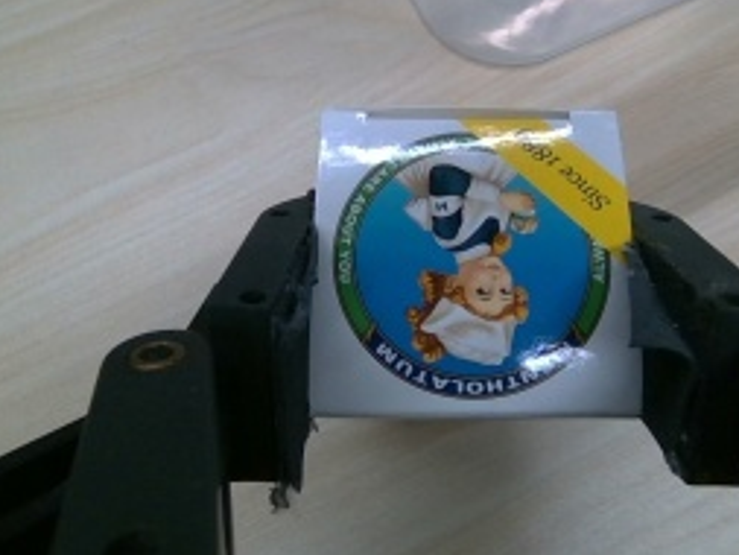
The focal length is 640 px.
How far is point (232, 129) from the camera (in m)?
0.189
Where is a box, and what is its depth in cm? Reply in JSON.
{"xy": [474, 217], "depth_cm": 7.9}
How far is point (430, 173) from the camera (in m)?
0.081
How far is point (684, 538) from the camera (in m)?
0.150
